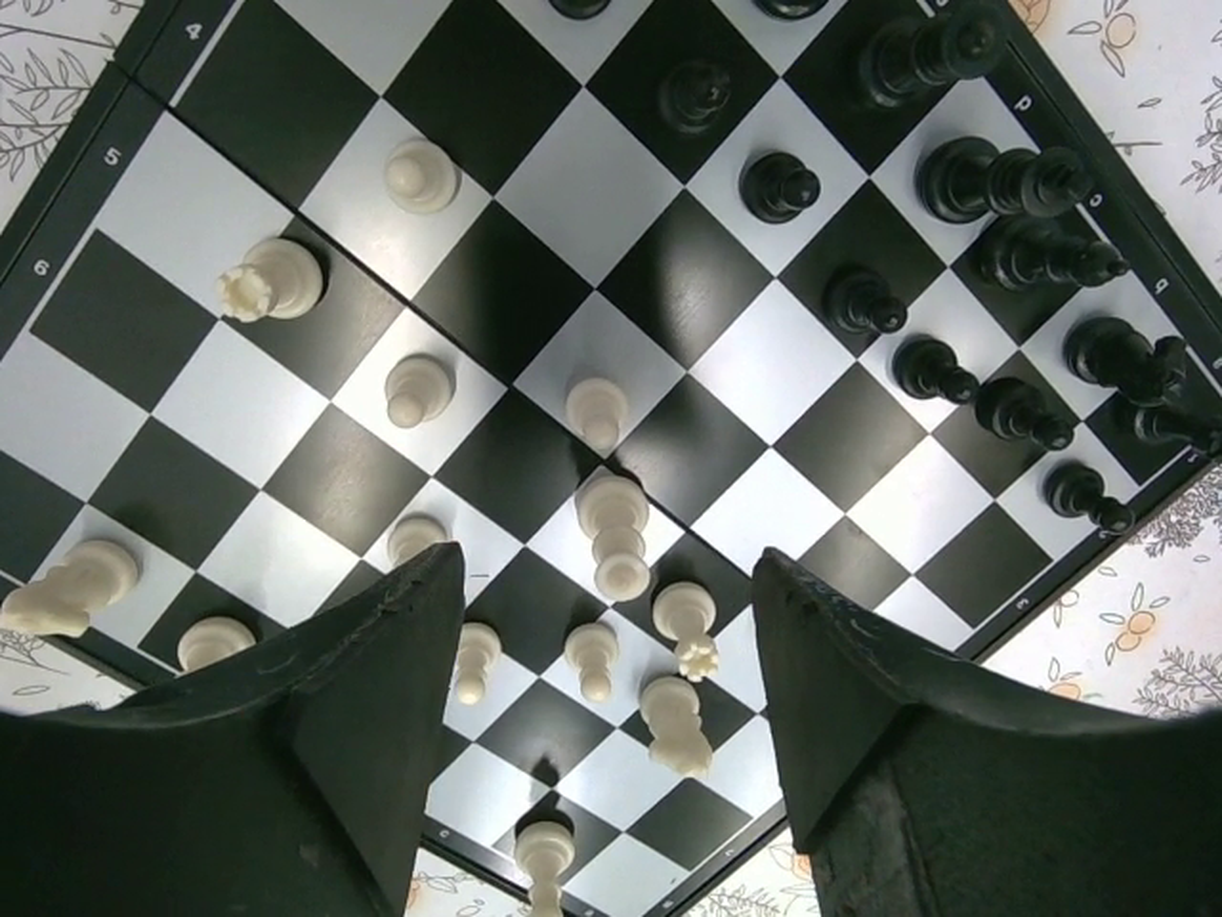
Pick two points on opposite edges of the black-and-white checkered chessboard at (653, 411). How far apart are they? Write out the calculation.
Physical span ≈ 27.6 cm
Edge pixels: (101, 101), (1018, 616)
Span in pixels = √((1018 - 101)² + (616 - 101)²) = 1052 px
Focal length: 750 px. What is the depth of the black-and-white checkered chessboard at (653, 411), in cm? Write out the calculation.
Distance from the camera = focal length × physical span / span in pixels = 750 × 27.6 / 1052 = 19.7 cm
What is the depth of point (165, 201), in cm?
16.6
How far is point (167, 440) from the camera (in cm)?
18.6
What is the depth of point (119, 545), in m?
0.195
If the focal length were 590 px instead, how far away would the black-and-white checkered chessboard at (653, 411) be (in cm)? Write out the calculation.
Distance from the camera = focal length × physical span / span in pixels = 590 × 27.6 / 1052 = 15.5 cm
